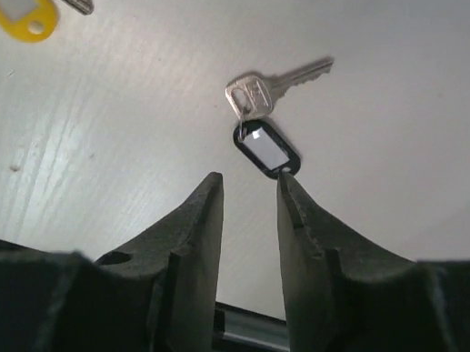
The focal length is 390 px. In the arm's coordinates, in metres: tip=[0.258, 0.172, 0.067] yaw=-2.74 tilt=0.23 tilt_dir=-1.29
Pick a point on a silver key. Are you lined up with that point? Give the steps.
Silver key: at (254, 92)
Going straight down, the gripper lands at: (245, 97)
Error right in the image ≈ 0.004 m
Error up in the image ≈ 0.003 m
Image right, in the arm's axes = (cos(yaw), sin(yaw)) = (cos(-2.74), sin(-2.74)) = (-0.920, -0.391)
Image up, in the arm's axes = (-sin(yaw), cos(yaw)) = (0.391, -0.920)
Move = error right × image right + error up × image up = 0.004 × (-0.920, -0.391) + 0.003 × (0.391, -0.920) = (-0.003, -0.004) m
Target = tip + move = (0.258, 0.172) + (-0.003, -0.004) = (0.255, 0.168) m
Length of the move = √((-0.003)² + (-0.004)²) = 0.005 m
Lined up (within 0.02 m)? 0.005 < 0.02, so yes
